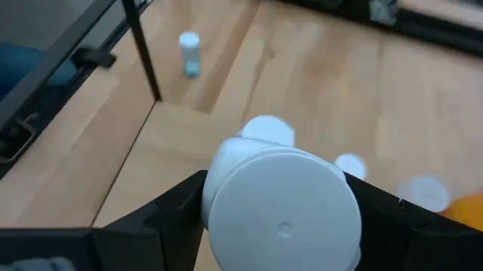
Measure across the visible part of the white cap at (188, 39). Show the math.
Physical span: about 2.4 cm
Endpoints: (179, 39), (198, 39)
Span in pixels = 198 - 179 = 19 px
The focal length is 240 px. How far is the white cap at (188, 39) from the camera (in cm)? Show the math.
Depth = focal length * physical span / span in pixels = 240 * 2.4 / 19 = 30.3 cm
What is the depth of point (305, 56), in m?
0.415
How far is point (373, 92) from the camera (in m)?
0.393
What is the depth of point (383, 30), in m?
0.475
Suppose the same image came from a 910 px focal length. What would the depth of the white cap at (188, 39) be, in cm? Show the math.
Depth = focal length * physical span / span in pixels = 910 * 2.4 / 19 = 114.9 cm
